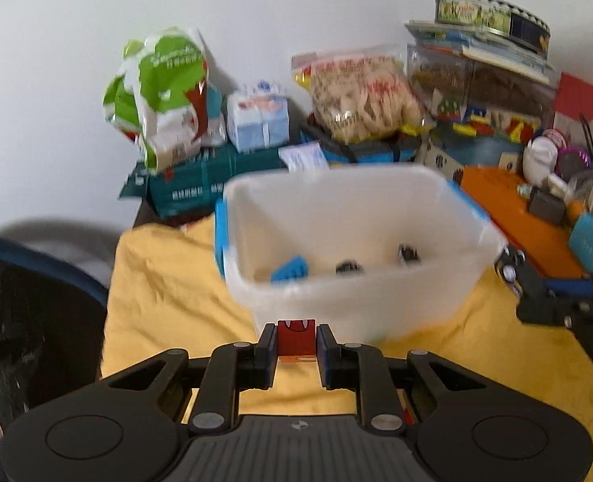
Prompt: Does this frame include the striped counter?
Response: Nope

